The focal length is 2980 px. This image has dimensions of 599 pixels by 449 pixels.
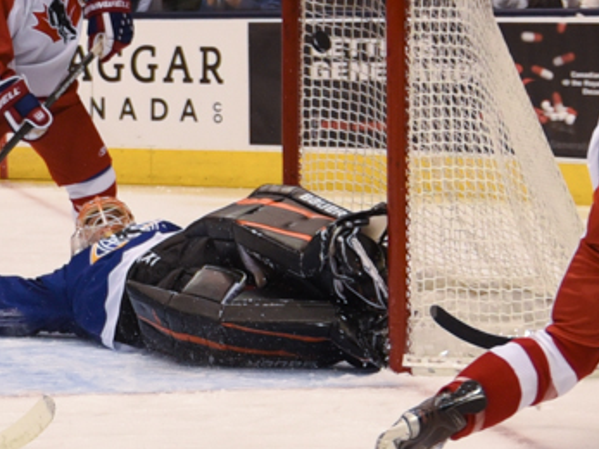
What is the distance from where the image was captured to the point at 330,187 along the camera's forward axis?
27.4 ft

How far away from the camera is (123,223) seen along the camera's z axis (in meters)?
7.90

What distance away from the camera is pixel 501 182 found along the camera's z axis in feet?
22.9

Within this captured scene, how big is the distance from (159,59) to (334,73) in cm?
596

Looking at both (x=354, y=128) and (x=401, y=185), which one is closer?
(x=401, y=185)

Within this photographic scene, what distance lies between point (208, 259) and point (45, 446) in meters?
1.34

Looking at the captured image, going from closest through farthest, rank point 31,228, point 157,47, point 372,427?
point 372,427, point 31,228, point 157,47

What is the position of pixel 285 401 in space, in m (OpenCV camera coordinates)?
(-0.03, 0.37, 6.30)

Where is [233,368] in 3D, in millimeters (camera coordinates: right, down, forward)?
(-151, 333, 6902)

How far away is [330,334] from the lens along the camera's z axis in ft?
21.9

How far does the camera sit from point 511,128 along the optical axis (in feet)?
22.9

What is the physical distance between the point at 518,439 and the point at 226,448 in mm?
570

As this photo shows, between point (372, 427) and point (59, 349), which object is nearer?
point (372, 427)

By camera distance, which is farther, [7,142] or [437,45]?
[7,142]

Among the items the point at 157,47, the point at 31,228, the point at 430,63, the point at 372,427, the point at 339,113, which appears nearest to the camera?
the point at 372,427

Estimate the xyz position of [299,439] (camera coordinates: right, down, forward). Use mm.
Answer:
(0, 411, 5719)

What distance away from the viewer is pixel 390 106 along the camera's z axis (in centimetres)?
675

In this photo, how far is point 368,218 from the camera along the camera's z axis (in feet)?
22.8

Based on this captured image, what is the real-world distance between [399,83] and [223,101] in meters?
7.68

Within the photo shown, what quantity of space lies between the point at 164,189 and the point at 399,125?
7.65 meters

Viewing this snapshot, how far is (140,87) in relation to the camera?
48.1ft

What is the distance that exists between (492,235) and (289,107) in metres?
1.17

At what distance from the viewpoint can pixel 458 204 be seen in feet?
23.0
